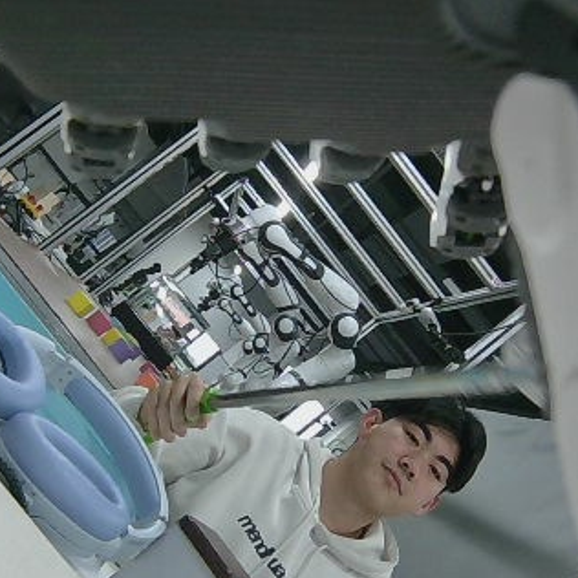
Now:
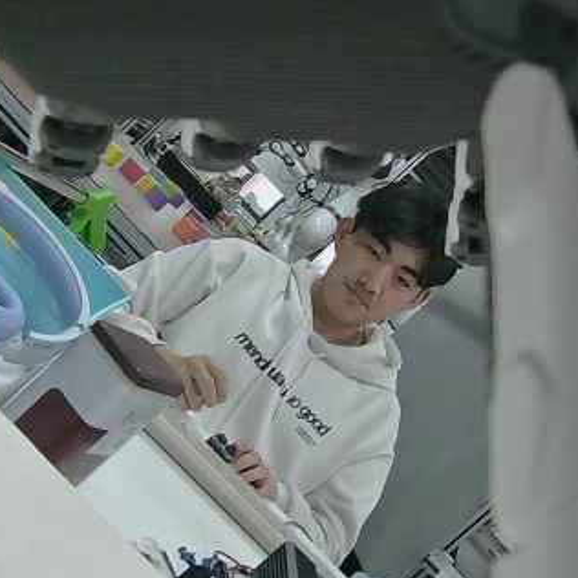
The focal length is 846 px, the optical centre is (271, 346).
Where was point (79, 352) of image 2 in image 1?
[166, 548]
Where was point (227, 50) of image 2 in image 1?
on the gripper
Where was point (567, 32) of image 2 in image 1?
on the gripper
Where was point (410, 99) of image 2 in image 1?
on the gripper
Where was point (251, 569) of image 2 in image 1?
out of view
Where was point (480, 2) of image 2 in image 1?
on the gripper
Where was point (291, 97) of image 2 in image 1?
on the gripper
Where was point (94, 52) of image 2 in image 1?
on the gripper
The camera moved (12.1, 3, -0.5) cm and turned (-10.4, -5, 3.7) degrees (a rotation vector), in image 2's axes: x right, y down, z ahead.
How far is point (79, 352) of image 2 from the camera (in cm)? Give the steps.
In image 1: (166, 548)
Lens distortion: small
Corrected for the turn = (166, 548) rotated by (10.4, 5, -3.7) degrees = (250, 394)
Shift in x = 250 - 79 = 171 px
Pixels from centre = 250 - 271 = -21 px
Depth = (focal length * move right - pixels from centre * move ahead) / shift = (846 * 12.1 - (-21) * (-0.5)) / 171 = (10236.6 - 10.5) / 171 = 10226.1 / 171 = 59.8 cm
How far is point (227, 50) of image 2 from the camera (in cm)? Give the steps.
In image 1: it moves with the camera, so can't triangulate
Estimated depth ≈ 8.6 cm
